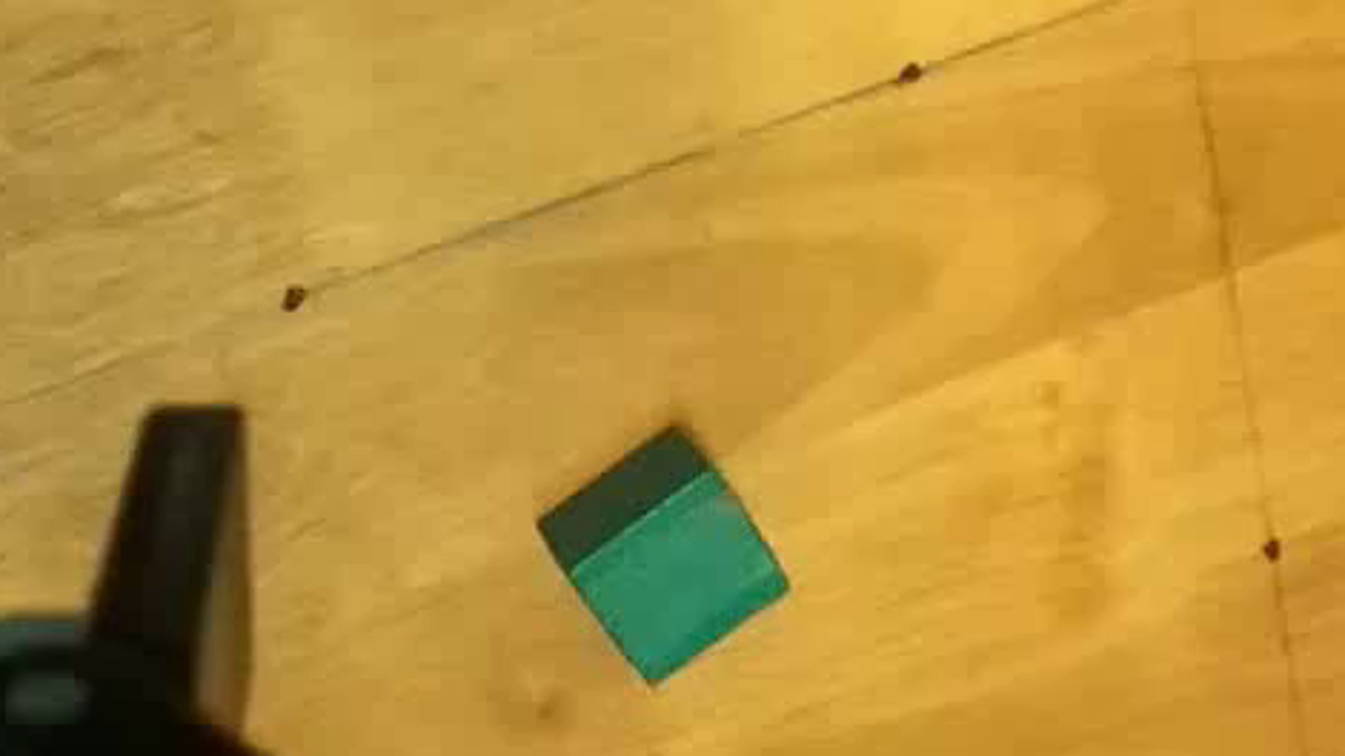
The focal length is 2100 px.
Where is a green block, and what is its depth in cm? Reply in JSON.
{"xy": [662, 556], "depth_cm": 46.6}
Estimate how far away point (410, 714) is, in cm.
47.6
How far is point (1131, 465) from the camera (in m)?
0.497
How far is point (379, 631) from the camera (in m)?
0.469
